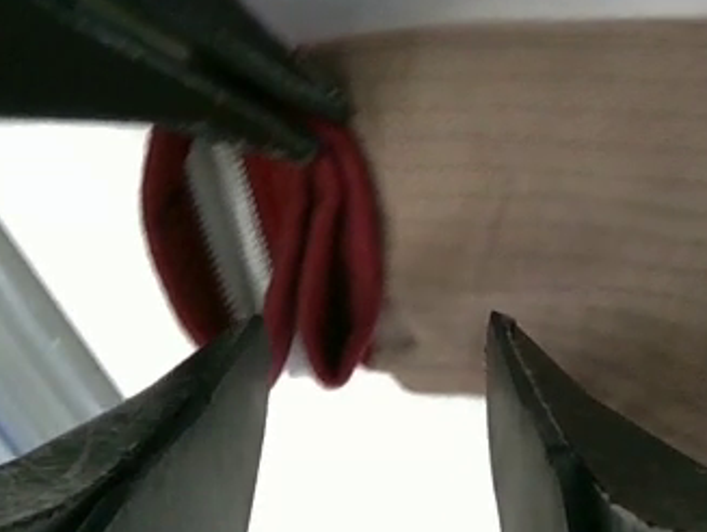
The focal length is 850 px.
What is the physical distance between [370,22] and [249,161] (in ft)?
0.12

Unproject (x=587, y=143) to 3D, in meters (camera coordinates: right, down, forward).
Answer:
(0.041, -0.021, 0.145)

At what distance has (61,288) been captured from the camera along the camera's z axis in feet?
0.85

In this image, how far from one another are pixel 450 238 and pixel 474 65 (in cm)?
3.5

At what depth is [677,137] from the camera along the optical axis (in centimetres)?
13.6

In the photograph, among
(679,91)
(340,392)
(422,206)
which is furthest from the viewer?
(340,392)

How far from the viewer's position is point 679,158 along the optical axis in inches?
5.42

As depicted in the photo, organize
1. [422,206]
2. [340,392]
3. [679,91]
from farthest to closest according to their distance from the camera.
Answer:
1. [340,392]
2. [422,206]
3. [679,91]

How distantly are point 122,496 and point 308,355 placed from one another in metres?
0.10

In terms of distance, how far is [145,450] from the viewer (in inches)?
3.55

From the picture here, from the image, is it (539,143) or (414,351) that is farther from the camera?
(414,351)

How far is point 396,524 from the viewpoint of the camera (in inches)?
9.29

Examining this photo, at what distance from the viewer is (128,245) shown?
0.757 ft

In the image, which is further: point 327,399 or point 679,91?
point 327,399

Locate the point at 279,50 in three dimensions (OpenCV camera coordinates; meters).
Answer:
(-0.012, -0.035, 0.139)

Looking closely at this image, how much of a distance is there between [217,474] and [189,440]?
0.02 meters

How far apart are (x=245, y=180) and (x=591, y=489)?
116 mm

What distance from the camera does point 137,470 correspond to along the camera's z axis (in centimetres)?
8.5

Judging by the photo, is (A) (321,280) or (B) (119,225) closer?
(A) (321,280)

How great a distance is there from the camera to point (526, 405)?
0.10 m

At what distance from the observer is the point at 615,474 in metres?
0.08

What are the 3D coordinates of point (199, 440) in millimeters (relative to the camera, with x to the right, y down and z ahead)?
(-18, 21, 105)

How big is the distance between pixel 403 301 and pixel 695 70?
0.08m
